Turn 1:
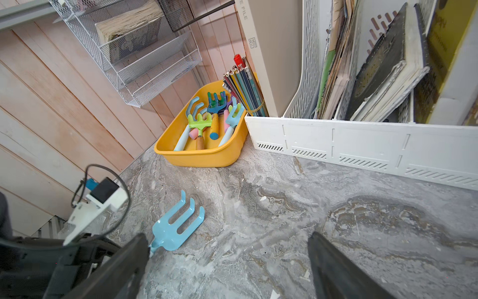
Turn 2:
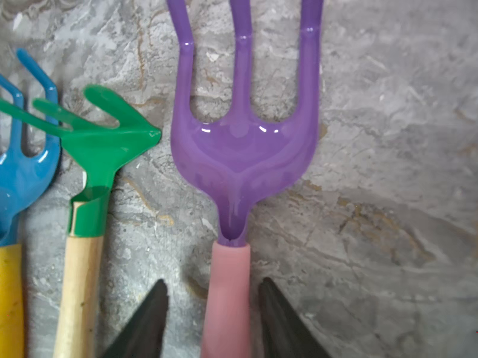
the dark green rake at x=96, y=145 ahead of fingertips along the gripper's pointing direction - 53 mm
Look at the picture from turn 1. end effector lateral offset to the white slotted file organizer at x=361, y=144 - 201 mm right
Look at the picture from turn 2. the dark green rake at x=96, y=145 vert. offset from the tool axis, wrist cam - 49 mm up
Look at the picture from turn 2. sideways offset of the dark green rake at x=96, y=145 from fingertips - 73 mm left
